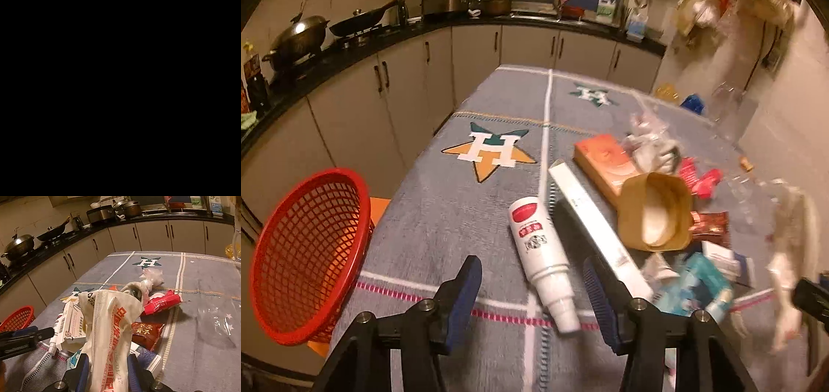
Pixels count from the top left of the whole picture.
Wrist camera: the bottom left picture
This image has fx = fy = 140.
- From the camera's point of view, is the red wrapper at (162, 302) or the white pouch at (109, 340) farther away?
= red wrapper
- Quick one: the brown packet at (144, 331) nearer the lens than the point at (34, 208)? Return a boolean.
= true
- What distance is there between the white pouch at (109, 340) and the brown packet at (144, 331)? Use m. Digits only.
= 0.12
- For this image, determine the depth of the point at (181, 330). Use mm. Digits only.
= 233
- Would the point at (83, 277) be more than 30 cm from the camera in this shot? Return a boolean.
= true
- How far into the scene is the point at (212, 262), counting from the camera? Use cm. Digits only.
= 42
